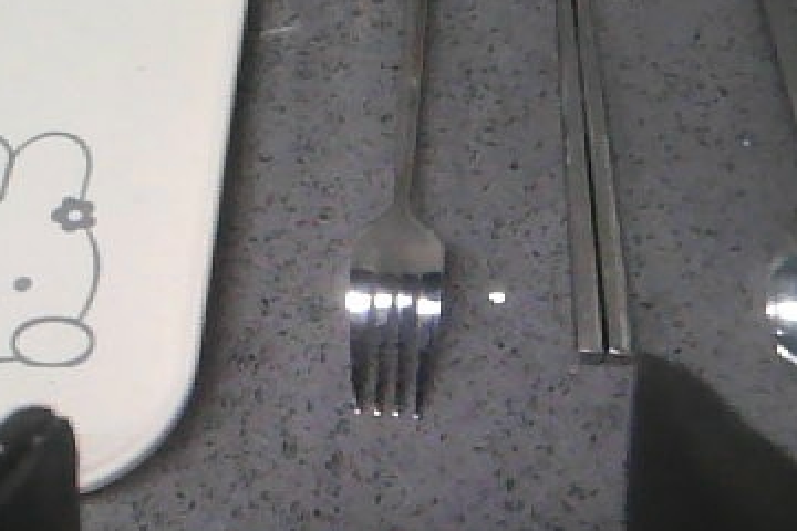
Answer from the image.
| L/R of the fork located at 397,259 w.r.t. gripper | right |
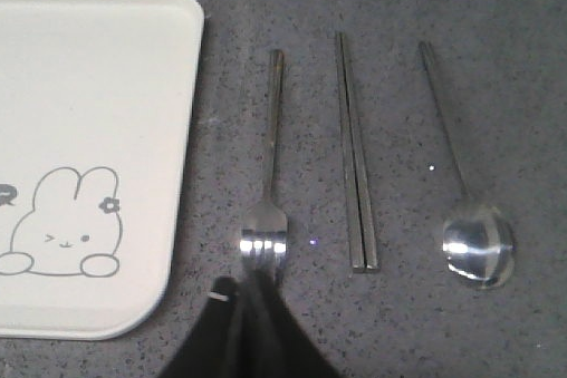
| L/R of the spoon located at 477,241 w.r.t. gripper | right |
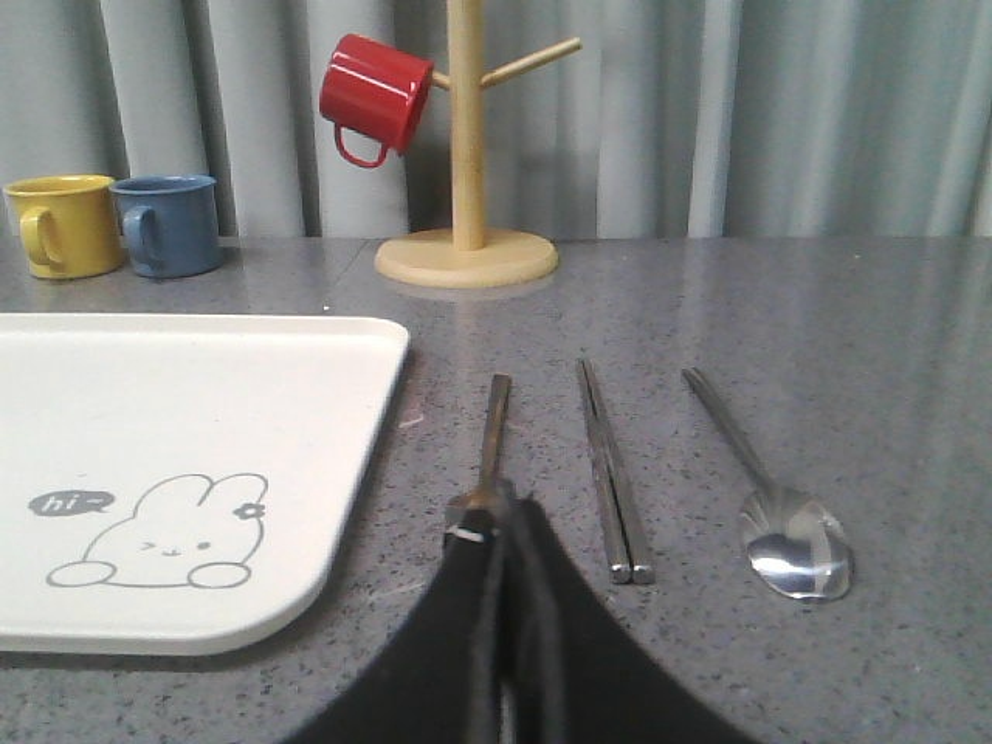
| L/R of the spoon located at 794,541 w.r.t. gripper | right |
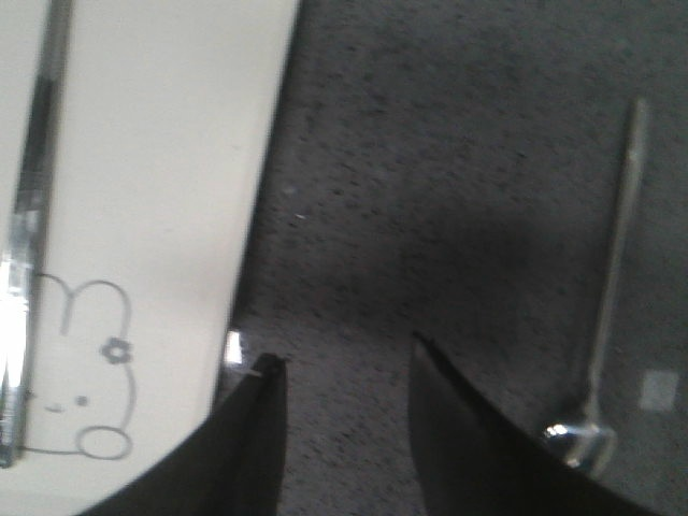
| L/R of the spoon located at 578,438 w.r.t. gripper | right |
